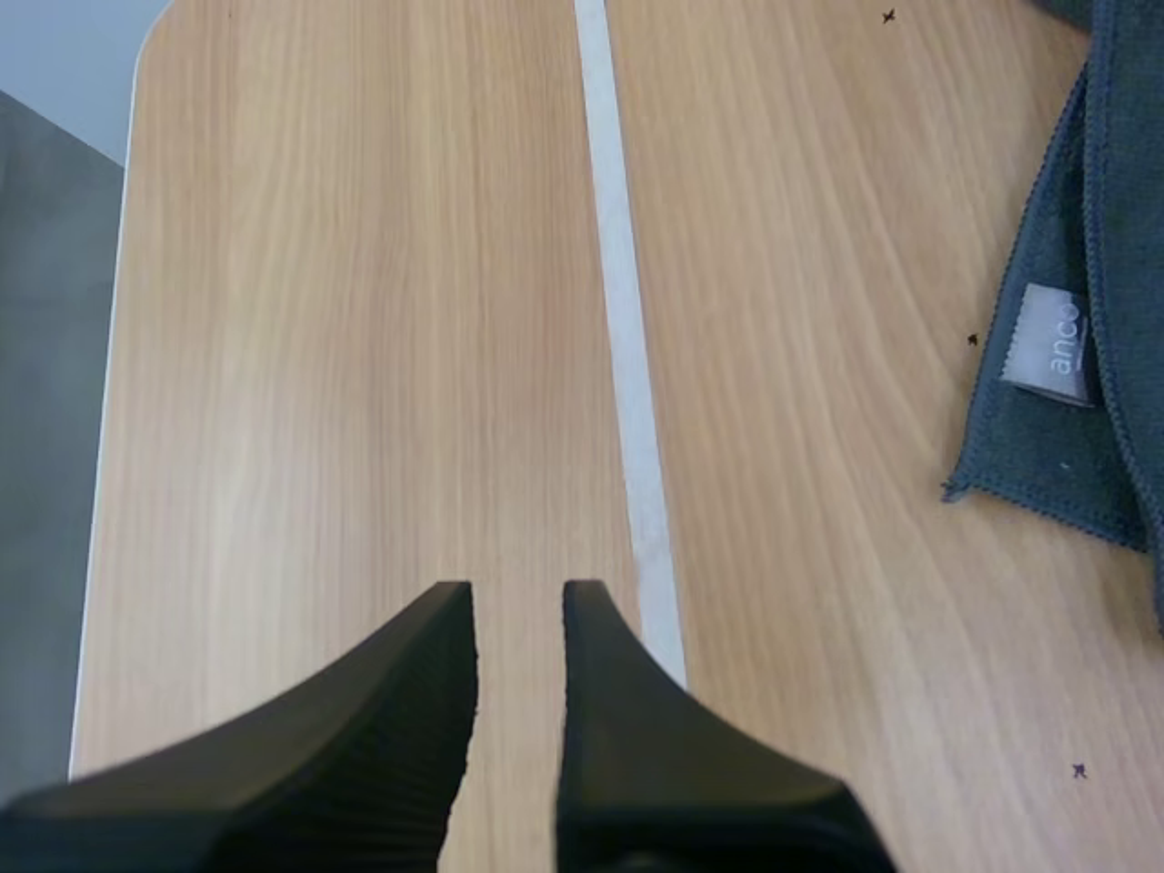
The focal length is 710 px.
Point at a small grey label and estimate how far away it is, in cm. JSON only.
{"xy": [1052, 344], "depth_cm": 19.8}
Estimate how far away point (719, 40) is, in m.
0.258
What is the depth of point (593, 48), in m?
0.271
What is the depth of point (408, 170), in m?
0.279
